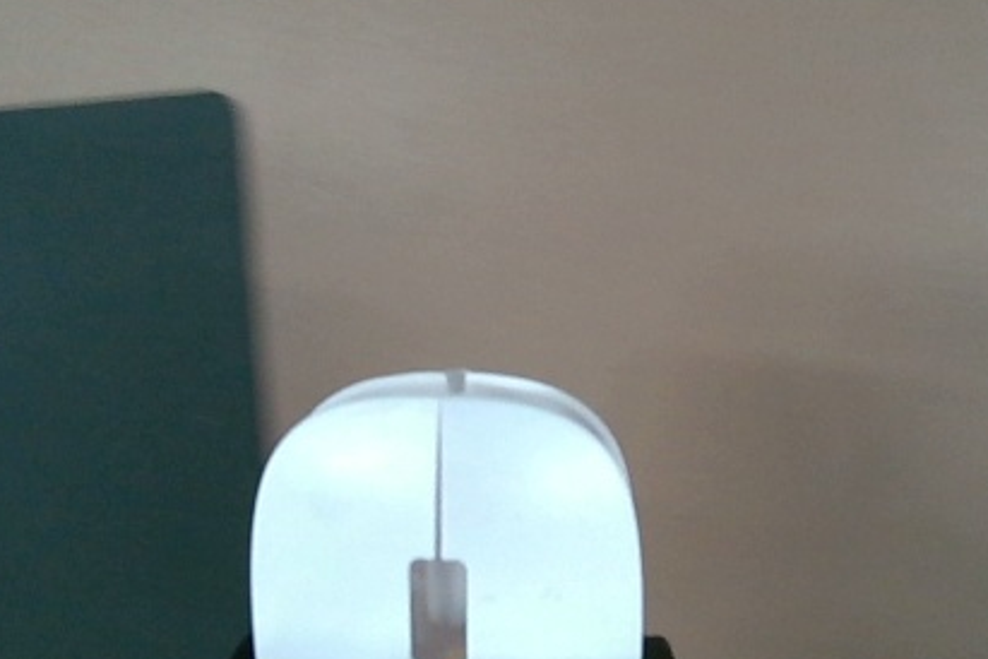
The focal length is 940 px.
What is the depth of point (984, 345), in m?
0.264
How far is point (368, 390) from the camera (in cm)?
13.7
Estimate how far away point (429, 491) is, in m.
0.132
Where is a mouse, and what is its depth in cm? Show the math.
Location: (448, 571)
Opposite edges: (256, 648), (640, 648)
Apparent size = 640 - 256 = 384 px
True size ≈ 5.6 cm
Depth = focal length * true size / apparent size = 940 * 5.6 / 384 = 13.7 cm
